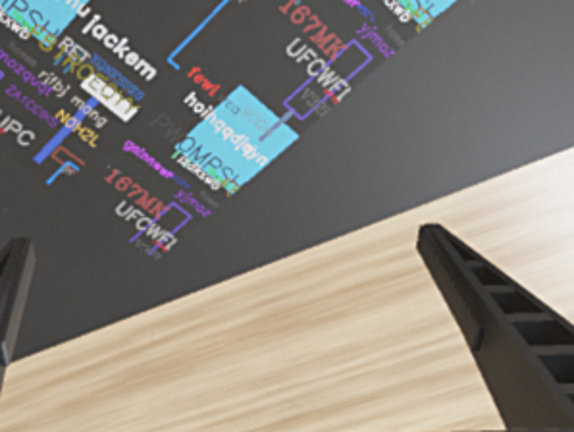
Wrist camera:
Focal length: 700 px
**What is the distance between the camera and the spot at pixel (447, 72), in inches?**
10.3 inches.

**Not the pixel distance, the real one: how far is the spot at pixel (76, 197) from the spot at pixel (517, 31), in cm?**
16.7 centimetres.

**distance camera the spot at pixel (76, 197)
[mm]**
247 millimetres.

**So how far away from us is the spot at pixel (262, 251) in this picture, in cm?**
29.7 centimetres.

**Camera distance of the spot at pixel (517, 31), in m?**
0.256 metres.

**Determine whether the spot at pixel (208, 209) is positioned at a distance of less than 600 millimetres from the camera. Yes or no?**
Yes.

